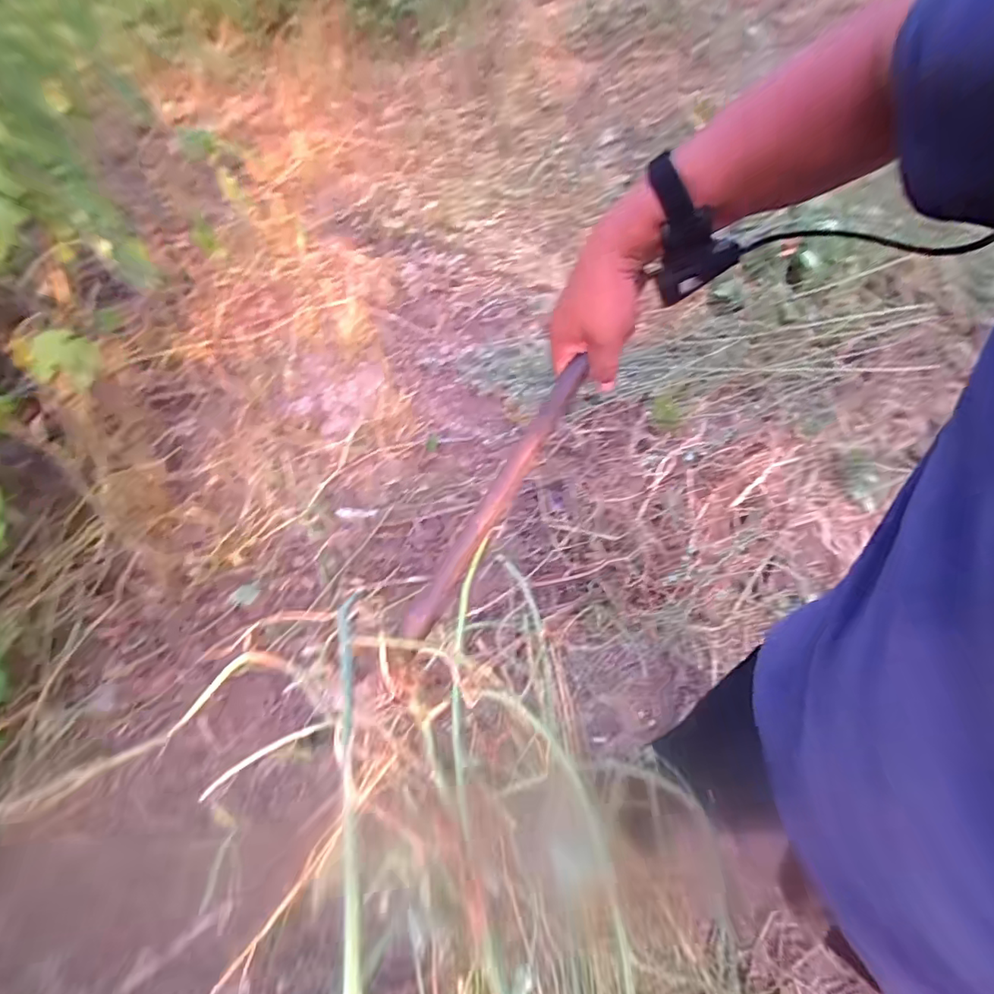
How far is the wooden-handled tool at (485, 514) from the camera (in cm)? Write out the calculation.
Edges: (587, 358), (407, 640)
Physical size parallel to the image plane ≈ 32.5 cm
Size in the image = √((587 − 407)² + (640 − 358)²) = 335 px
Focal length ≈ 520 px
Depth = focal length × physical size ÷ size in the image = 520 × 32.5 ÷ 335 = 50.4 cm
